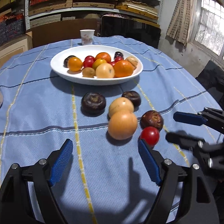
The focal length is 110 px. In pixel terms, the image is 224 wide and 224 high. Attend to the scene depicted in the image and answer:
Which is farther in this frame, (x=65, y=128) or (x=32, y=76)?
(x=32, y=76)

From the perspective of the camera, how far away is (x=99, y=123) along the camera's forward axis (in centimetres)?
17.0

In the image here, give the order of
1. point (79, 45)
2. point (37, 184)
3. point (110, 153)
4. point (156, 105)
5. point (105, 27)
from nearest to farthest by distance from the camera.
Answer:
point (37, 184) → point (110, 153) → point (156, 105) → point (79, 45) → point (105, 27)

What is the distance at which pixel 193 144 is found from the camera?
0.092m

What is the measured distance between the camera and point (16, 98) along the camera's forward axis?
174 millimetres

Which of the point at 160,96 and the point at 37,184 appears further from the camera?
the point at 160,96

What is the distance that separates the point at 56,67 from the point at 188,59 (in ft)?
5.363

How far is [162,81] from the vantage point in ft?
0.942

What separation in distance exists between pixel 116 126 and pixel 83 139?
5.4 cm

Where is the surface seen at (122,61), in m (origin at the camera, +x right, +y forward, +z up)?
(0.024, 0.216, 0.113)

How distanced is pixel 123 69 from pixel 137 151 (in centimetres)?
16.3

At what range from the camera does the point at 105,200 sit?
96 millimetres

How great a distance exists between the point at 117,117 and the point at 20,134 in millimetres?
165

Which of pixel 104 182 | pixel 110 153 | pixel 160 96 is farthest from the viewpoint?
pixel 160 96

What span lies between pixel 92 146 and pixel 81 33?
1.675 feet

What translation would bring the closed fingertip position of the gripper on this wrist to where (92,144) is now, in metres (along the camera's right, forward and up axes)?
(-0.018, 0.015, -0.010)

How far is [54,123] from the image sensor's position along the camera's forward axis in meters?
0.154

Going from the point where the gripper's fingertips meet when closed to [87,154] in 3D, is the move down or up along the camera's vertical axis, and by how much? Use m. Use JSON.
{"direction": "down", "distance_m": 0.021}

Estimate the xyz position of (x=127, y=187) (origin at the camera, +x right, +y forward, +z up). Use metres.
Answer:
(0.022, 0.110, -0.097)

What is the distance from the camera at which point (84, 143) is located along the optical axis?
0.144 m

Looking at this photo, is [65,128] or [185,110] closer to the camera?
[65,128]

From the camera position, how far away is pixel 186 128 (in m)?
0.188

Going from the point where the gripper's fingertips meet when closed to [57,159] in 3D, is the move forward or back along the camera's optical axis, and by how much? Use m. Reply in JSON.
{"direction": "back", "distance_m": 0.055}

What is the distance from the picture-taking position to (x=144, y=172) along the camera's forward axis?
12.6 cm

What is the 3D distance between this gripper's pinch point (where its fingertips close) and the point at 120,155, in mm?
34

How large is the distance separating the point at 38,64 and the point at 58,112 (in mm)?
267

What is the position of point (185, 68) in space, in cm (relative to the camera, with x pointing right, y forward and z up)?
(109.2, 118.5, 64.2)
